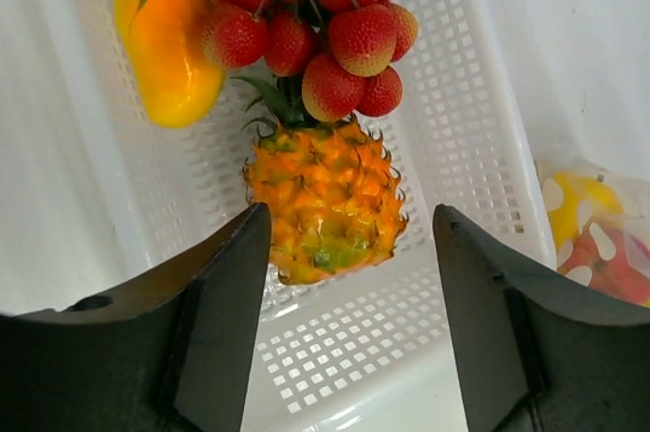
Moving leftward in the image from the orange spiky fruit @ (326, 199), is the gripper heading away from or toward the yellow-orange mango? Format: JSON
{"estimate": "toward"}
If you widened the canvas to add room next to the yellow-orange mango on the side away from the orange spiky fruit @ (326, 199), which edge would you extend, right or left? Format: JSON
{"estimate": "left"}
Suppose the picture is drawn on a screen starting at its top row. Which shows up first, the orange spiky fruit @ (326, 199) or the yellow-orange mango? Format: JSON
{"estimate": "the yellow-orange mango"}
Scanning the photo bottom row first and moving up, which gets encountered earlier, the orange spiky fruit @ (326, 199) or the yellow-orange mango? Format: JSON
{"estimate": "the orange spiky fruit"}
